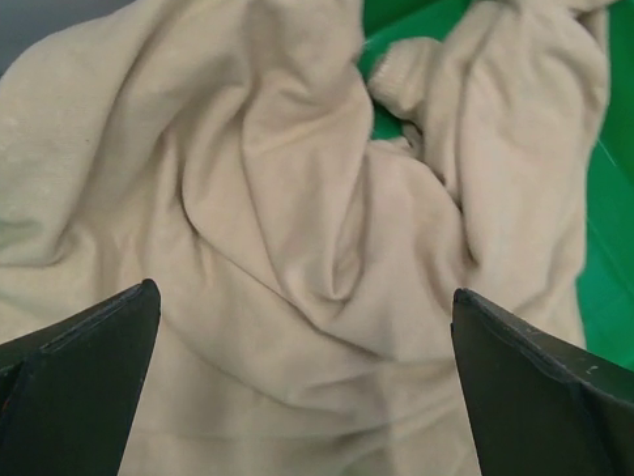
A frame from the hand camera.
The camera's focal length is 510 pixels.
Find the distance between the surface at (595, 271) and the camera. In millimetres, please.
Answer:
267
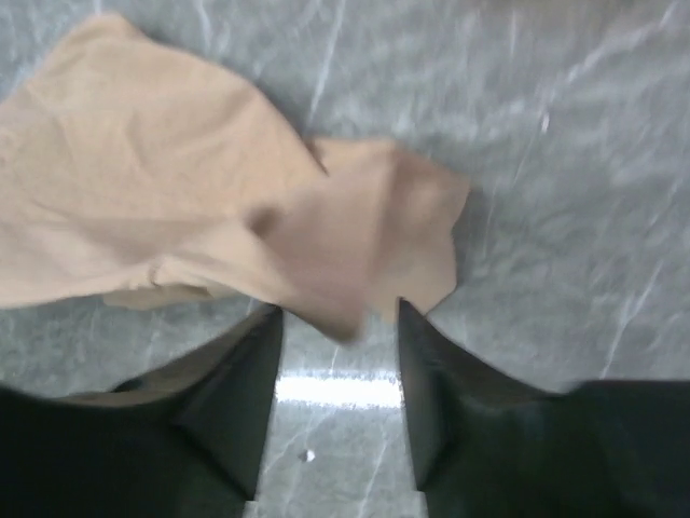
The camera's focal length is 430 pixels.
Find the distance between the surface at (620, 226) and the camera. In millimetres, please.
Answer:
232
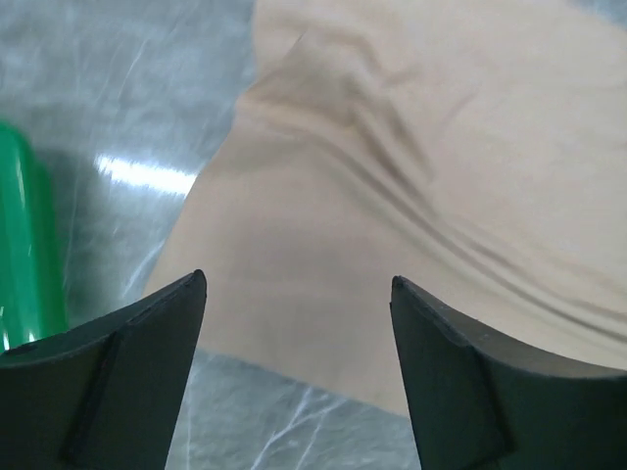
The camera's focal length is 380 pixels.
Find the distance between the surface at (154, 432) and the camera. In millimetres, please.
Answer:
103
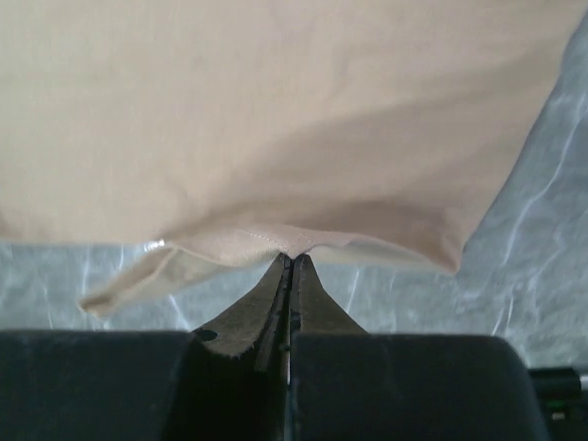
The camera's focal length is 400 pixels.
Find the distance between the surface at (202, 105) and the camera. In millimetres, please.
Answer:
264
